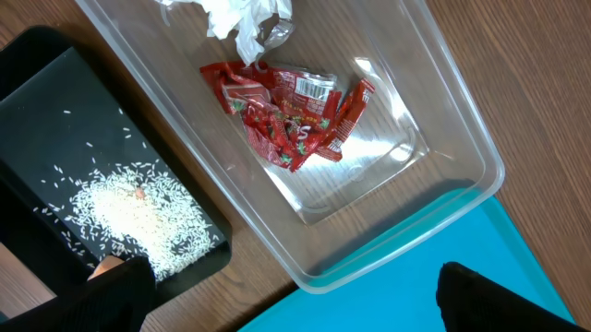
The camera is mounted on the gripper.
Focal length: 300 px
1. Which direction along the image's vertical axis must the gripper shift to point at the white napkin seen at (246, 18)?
up
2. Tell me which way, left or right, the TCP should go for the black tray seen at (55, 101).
left
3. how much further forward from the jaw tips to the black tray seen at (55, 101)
22.3 cm
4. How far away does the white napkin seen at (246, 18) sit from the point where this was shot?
23.3 cm
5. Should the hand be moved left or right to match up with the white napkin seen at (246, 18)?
left
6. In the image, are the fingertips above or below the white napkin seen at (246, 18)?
below
